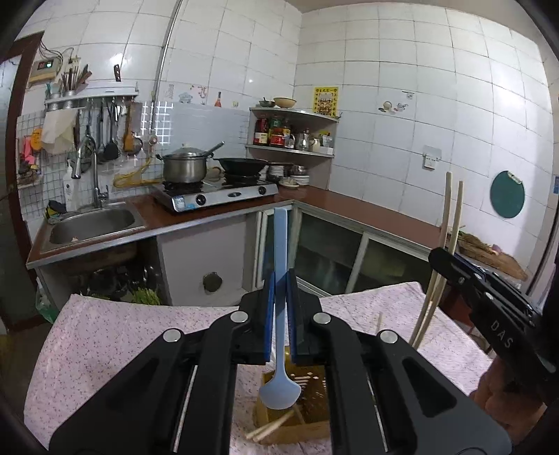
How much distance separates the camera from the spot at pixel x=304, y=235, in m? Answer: 1.493 meters.
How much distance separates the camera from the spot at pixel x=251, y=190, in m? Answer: 1.220 meters.
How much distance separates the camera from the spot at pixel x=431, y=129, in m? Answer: 1.182 meters.
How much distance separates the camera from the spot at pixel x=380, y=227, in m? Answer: 1.116 meters.
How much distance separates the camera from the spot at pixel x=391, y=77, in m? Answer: 1.248 meters.
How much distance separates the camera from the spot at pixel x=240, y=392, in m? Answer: 0.268 meters.
